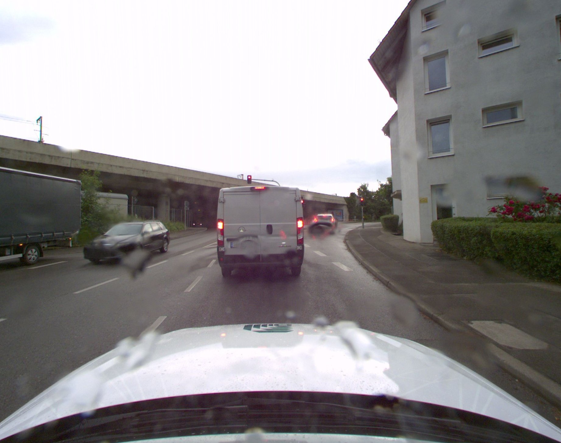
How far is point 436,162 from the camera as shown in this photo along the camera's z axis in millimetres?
12430

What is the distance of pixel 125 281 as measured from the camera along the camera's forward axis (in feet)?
23.0

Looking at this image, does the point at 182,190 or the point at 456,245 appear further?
the point at 182,190

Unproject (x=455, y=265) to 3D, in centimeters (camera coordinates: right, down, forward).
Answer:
(438, 108, 777)

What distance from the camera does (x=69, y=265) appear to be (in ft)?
31.6

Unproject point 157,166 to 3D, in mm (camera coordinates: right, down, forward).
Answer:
(-13925, -6141, 32218)

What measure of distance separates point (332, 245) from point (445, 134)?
669 centimetres

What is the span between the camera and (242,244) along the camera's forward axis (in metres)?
6.86

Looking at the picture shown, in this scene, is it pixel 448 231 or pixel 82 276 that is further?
pixel 448 231

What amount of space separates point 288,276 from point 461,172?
9.13 meters

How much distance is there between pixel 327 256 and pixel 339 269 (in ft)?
8.64

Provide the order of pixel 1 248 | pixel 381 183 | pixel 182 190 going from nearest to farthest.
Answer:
pixel 1 248, pixel 381 183, pixel 182 190

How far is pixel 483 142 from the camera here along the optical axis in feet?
38.0

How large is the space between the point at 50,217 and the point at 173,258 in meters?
4.89

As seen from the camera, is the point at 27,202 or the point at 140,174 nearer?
the point at 27,202

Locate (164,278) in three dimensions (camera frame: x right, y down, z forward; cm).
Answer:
(-290, 140, 721)

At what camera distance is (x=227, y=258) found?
6.74 metres

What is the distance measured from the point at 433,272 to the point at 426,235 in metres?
6.12

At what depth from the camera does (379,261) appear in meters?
9.02

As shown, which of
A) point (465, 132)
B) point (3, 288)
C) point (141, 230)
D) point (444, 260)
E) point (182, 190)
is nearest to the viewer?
point (3, 288)

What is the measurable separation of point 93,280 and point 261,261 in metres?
4.28

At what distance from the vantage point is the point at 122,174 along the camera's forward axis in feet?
95.4

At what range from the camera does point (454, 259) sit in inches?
340
